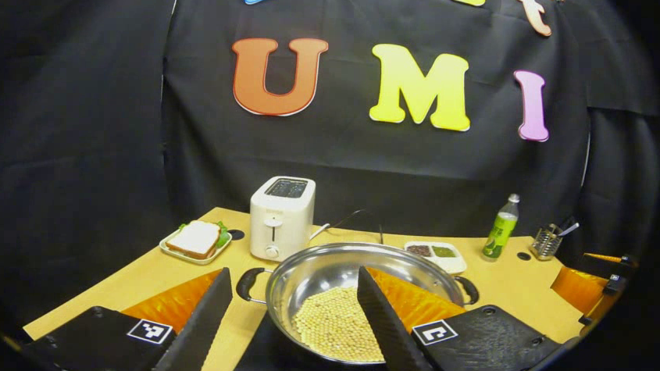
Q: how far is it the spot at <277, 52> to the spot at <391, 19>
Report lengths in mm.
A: approx 416 millimeters
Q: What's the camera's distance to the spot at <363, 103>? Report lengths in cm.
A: It's roughly 73.8 centimeters from the lens.
